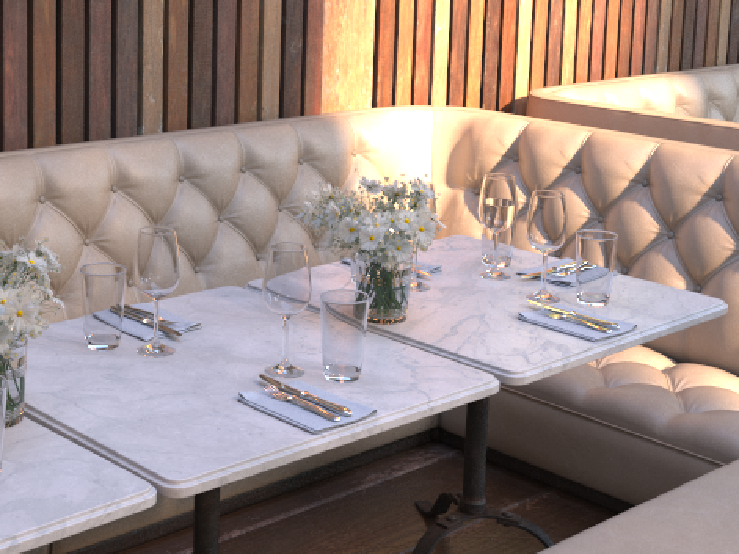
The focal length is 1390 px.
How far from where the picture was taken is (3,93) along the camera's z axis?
3.73 metres

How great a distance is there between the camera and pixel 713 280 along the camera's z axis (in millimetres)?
4026

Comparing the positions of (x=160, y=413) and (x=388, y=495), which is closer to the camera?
(x=160, y=413)

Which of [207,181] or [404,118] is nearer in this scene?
[207,181]

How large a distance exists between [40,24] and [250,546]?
4.97 ft

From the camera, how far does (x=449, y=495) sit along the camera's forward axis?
3.49 m

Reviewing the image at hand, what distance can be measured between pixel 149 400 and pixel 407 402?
1.50ft

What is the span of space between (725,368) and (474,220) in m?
0.96

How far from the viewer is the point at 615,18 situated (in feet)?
18.8

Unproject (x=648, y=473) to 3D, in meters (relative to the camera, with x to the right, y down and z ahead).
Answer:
(0.69, 0.48, 3.63)

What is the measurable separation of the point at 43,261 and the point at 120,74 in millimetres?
1832

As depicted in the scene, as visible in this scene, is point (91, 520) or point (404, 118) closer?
point (91, 520)

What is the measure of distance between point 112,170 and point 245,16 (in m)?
0.77

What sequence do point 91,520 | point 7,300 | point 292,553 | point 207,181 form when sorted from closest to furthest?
point 91,520
point 7,300
point 292,553
point 207,181

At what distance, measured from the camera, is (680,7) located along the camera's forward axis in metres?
6.06

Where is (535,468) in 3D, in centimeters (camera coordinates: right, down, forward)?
(44, 51, 393)

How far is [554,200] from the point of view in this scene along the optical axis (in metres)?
3.13

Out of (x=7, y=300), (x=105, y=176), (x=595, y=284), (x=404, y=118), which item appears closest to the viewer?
(x=7, y=300)

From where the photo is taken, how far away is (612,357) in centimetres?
404

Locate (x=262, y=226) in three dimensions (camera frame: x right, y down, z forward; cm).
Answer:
(-32, -15, 417)

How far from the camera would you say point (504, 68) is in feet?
17.3

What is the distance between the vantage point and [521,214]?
4486 mm

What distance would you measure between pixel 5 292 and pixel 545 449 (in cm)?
200
